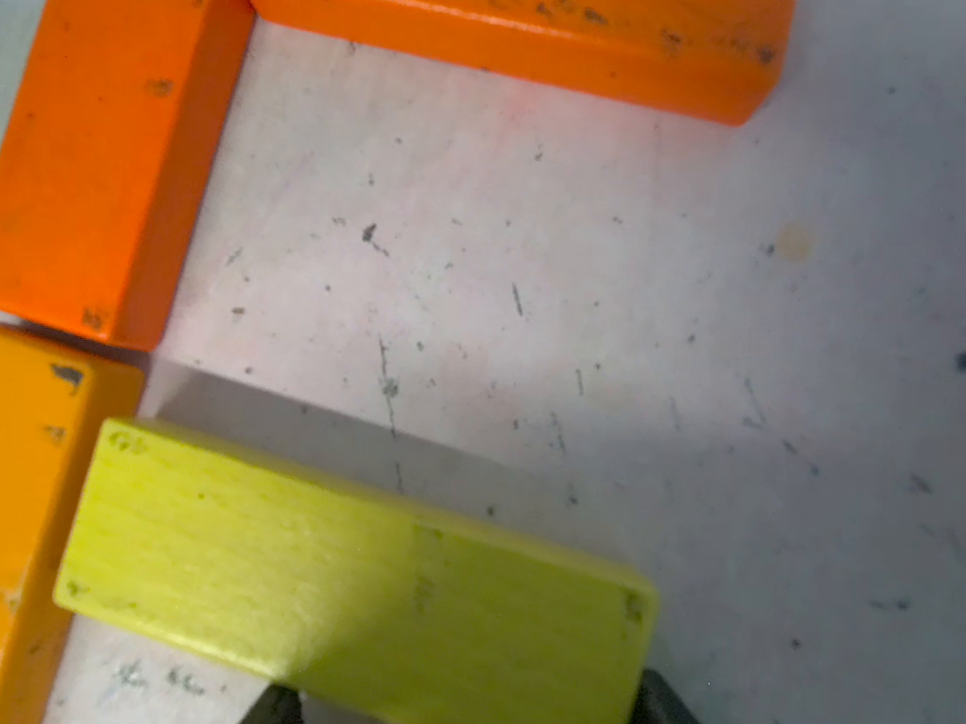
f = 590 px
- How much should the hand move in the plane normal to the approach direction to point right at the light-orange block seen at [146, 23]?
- 2.0 in to the left, then 3.6 in up
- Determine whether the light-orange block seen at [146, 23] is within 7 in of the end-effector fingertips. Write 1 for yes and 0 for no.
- 1
